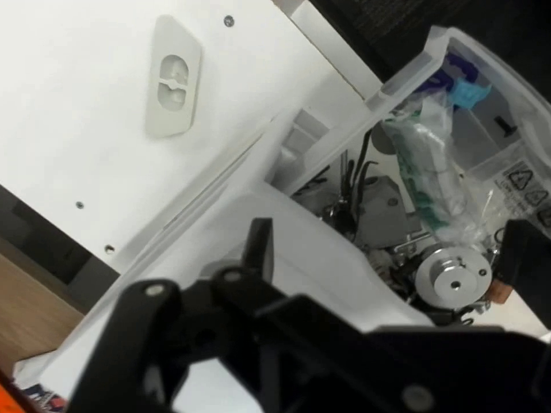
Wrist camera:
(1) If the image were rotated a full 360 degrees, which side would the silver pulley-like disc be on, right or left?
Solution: right
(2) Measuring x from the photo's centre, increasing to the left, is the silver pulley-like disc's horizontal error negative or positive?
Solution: negative
